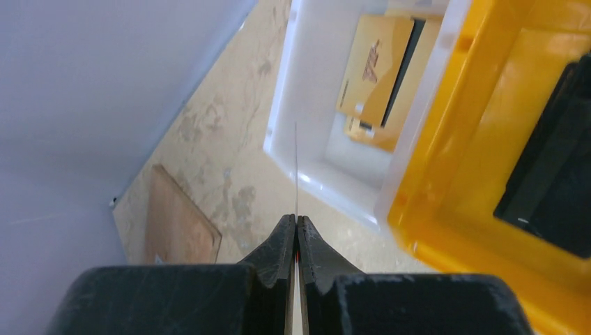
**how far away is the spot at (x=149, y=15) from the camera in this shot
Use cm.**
About 31.5 centimeters.

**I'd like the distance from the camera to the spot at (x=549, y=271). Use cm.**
About 19.5 centimeters.

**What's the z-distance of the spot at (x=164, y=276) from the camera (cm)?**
About 3.3 centimeters.

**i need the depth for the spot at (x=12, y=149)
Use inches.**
About 17.2 inches.

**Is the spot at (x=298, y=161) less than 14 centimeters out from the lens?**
No.

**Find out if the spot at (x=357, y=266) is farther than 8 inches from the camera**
Yes.

